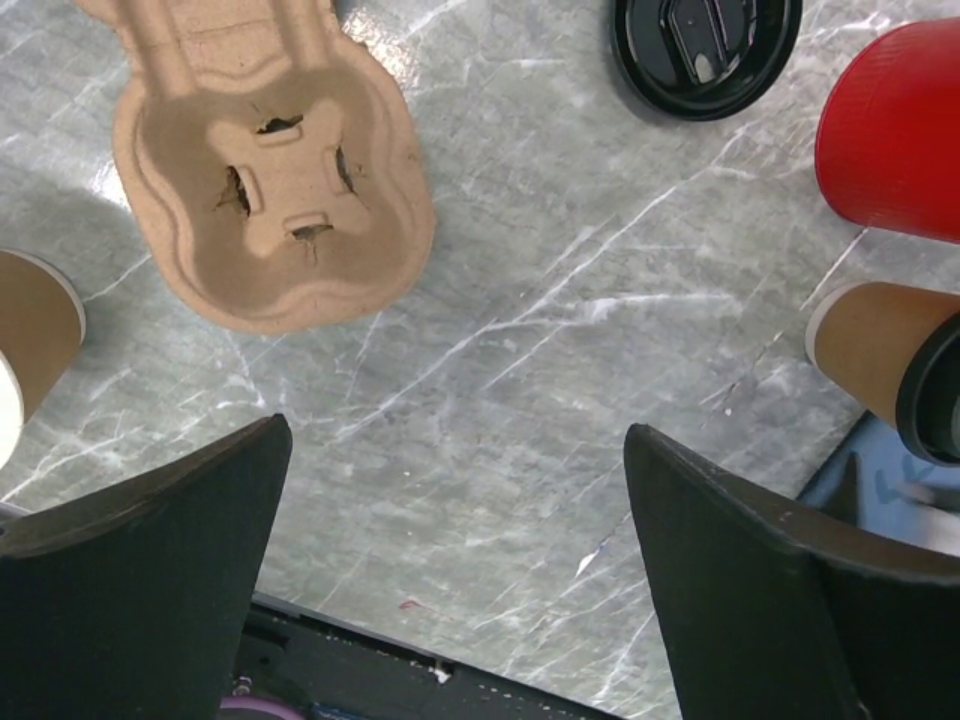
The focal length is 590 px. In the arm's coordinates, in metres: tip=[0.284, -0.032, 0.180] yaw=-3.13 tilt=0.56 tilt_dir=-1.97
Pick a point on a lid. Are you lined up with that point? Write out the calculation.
Lid: at (698, 59)
Going straight down, the gripper lands at: (391, 280)
Offset right in the picture ~ 0.152 m
Offset up in the picture ~ 0.106 m
Picture right, in the arm's axes = (cos(yaw), sin(yaw)) = (cos(-3.13), sin(-3.13)) = (-1.000, -0.012)
Picture up, in the arm's axes = (-sin(yaw), cos(yaw)) = (0.012, -1.000)
Move = offset right * picture right + offset up * picture up = 0.152 * (-1.000, -0.012) + 0.106 * (0.012, -1.000) = (-0.151, -0.108) m
New position = tip + move = (0.284, -0.032) + (-0.151, -0.108) = (0.133, -0.140) m
Length of the move = sqrt((-0.151)**2 + (-0.108)**2) = 0.186 m
Lined up (within 0.02 m)? 0.186 >= 0.02, so no
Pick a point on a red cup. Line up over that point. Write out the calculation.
Red cup: at (888, 135)
Going straight down, the gripper lands at: (391, 280)
Offset right in the picture ~ 0.235 m
Offset up in the picture ~ 0.072 m
Picture right, in the arm's axes = (cos(yaw), sin(yaw)) = (cos(-3.13), sin(-3.13)) = (-1.000, -0.012)
Picture up, in the arm's axes = (-sin(yaw), cos(yaw)) = (0.012, -1.000)
Move = offset right * picture right + offset up * picture up = 0.235 * (-1.000, -0.012) + 0.072 * (0.012, -1.000) = (-0.234, -0.075) m
New position = tip + move = (0.284, -0.032) + (-0.234, -0.075) = (0.050, -0.107) m
Length of the move = sqrt((-0.234)**2 + (-0.075)**2) = 0.246 m
Lined up to begin with (within 0.02 m)? 0.246 >= 0.02, so no
